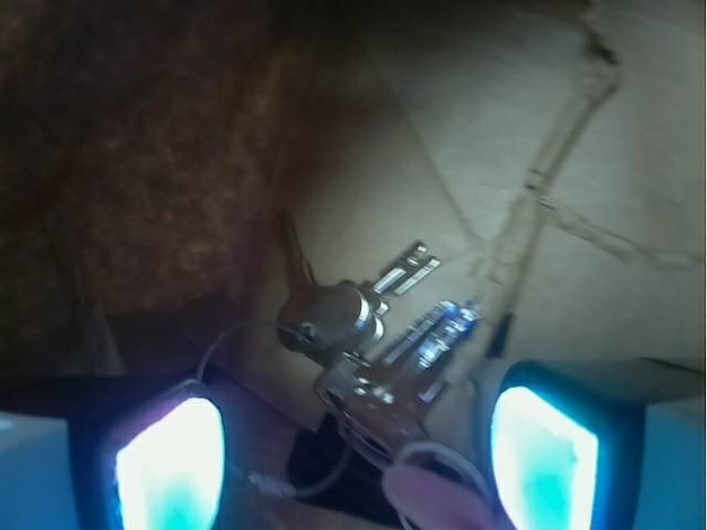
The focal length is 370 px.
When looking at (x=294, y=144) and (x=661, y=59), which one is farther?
(x=294, y=144)

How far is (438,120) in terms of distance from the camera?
117mm

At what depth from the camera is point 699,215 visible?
8.6 centimetres

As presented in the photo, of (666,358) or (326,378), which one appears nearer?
(666,358)

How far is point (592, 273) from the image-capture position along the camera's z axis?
99 mm

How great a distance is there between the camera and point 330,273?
0.134m

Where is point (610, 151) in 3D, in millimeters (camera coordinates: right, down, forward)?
(77, -33, 96)

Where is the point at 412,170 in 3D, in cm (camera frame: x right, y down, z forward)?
(2.6, -3.3, 12.1)

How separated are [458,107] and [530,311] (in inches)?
2.64

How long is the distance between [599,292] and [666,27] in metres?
0.078

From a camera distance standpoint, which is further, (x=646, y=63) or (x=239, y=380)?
(x=239, y=380)

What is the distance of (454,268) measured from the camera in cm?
11.5

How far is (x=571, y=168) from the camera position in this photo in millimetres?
100

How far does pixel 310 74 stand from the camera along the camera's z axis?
0.443 ft

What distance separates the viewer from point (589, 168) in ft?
0.323

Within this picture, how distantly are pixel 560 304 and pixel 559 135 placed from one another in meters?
0.049

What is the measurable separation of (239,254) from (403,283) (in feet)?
0.218

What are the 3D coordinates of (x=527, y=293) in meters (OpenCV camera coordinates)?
(0.057, 0.007, 0.106)

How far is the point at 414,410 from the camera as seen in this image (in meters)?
0.118

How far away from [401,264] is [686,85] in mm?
96

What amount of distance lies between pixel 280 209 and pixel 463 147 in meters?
0.070
